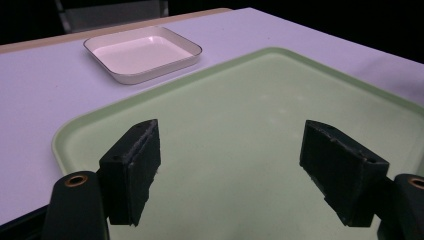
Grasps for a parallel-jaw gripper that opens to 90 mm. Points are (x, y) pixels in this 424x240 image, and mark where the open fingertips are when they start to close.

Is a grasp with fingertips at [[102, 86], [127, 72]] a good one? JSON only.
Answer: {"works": true}

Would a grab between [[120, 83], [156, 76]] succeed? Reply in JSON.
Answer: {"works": false, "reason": "too_narrow"}

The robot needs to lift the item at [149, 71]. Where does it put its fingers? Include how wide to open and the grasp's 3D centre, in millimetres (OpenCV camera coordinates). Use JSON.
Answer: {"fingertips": [[138, 71], [138, 89]], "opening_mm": 50, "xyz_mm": [-100, -55, 300]}

